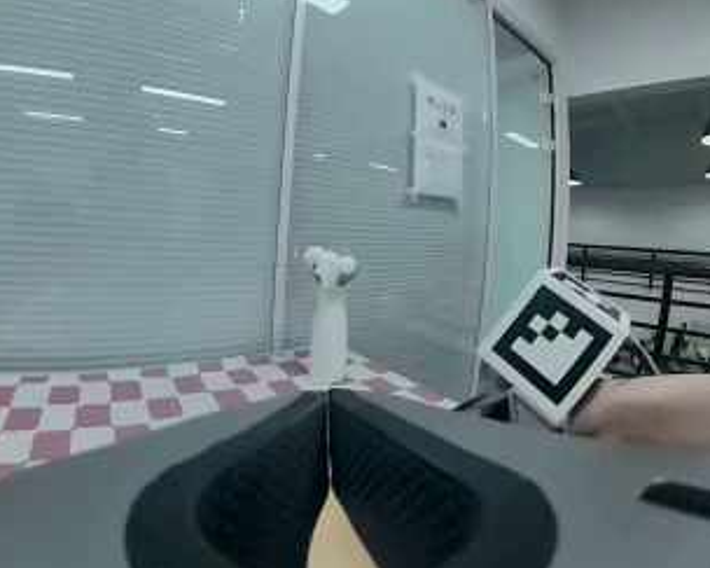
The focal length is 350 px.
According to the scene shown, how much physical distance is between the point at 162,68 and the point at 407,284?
1.08m

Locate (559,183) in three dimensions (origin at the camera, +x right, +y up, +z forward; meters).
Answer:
(1.389, 0.622, 2.156)

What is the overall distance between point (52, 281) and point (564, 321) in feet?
2.95

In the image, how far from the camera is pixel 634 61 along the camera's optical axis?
1752mm

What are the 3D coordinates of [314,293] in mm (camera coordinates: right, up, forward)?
(-124, -30, 1077)

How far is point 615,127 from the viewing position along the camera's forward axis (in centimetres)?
490.5

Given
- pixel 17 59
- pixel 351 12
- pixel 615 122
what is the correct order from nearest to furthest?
pixel 17 59
pixel 351 12
pixel 615 122

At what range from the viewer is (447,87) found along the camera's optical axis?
130.9 centimetres

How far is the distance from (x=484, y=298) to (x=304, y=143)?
3.847 feet

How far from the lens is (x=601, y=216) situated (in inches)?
223.84

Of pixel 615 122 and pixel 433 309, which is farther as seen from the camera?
pixel 615 122

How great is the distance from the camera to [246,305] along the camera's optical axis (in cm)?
94.4

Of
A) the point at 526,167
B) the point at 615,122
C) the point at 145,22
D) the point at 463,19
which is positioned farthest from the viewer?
the point at 615,122

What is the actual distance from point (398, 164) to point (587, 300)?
1106 mm

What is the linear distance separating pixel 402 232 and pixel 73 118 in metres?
1.08

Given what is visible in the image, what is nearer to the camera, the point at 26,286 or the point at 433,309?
the point at 26,286

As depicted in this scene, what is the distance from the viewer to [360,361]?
995mm

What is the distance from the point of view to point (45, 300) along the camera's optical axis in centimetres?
62.7

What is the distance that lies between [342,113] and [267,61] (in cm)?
28.9

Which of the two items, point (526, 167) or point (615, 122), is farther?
point (615, 122)

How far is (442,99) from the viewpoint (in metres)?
1.30

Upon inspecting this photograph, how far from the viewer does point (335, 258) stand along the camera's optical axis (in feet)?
2.65

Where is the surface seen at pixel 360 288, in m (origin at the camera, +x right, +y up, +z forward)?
(0.020, -0.017, 1.196)
